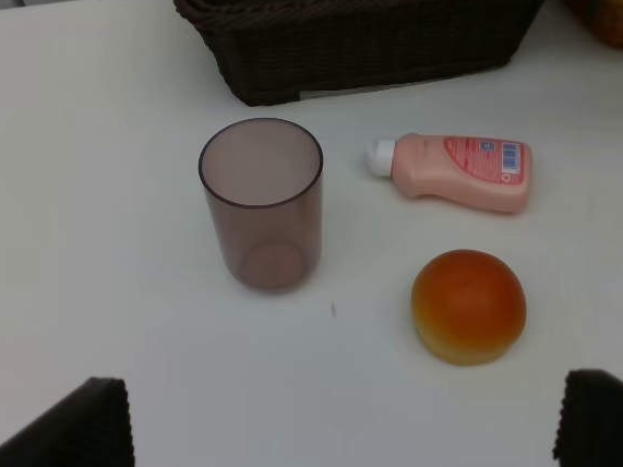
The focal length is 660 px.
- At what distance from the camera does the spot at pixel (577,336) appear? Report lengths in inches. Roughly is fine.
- 16 in
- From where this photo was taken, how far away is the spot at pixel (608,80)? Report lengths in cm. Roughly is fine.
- 55 cm
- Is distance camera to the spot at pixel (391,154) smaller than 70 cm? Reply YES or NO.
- YES
